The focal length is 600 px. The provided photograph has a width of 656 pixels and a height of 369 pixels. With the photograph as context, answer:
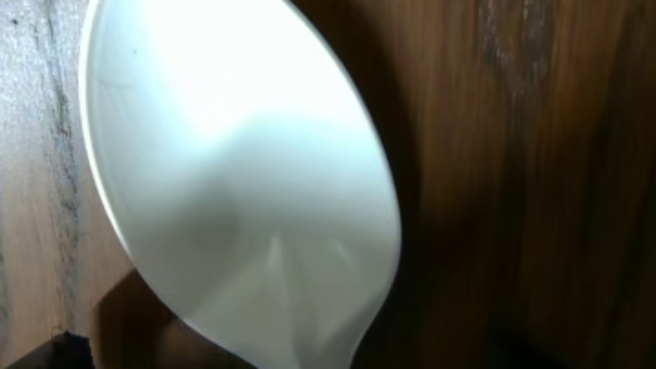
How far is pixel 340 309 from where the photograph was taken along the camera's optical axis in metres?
0.092

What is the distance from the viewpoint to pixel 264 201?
0.286 ft

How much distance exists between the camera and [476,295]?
0.313ft

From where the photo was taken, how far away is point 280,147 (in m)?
0.084

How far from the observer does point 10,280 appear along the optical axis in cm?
9.7

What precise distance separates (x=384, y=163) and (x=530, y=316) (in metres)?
0.037

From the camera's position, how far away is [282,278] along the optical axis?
92mm

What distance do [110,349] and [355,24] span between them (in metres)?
0.068

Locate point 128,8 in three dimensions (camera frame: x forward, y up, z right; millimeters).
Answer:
(74, 23, -26)

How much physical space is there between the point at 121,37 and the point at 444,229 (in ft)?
0.177

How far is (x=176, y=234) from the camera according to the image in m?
0.086

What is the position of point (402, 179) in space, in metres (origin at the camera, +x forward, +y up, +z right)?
(0.088, 0.001, 0.011)

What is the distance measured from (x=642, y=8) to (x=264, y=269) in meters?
0.064

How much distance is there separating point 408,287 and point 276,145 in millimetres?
31

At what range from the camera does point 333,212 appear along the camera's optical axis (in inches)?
3.44

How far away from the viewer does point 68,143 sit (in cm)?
8.7

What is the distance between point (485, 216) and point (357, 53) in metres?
0.031

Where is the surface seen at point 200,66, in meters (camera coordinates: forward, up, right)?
(0.078, 0.016, -0.017)
